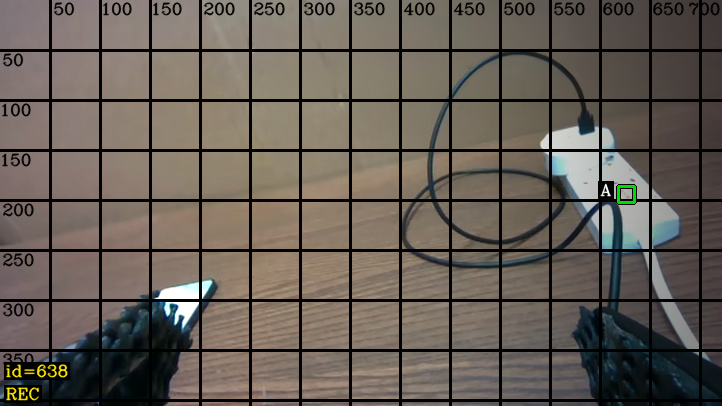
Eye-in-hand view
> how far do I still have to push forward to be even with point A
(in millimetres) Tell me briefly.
266 millimeters ahead.
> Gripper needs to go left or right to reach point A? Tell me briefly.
Looks like right.
